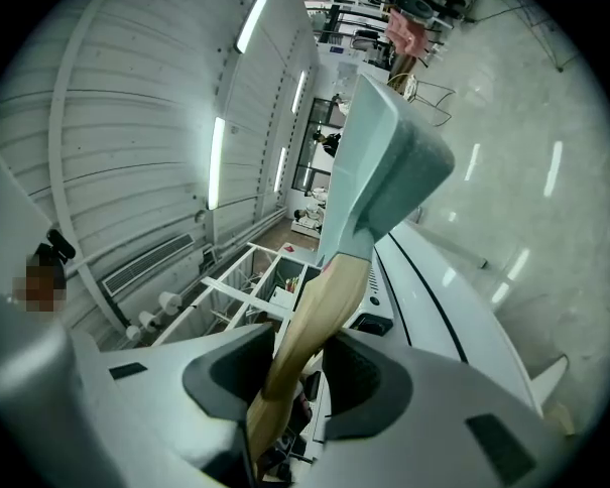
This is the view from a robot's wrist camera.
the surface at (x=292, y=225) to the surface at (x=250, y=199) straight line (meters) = 1.5
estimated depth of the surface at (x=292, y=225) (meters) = 4.7
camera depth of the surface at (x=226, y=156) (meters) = 2.3
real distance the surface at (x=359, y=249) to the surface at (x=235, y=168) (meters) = 3.3
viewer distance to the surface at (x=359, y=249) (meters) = 0.1
